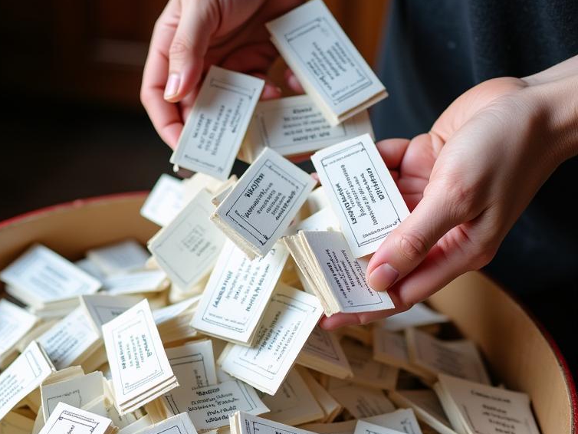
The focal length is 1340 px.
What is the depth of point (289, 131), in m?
0.793
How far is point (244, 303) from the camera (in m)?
0.714
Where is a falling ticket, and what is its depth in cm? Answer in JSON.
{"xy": [359, 193], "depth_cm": 72.5}
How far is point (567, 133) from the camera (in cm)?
69.5
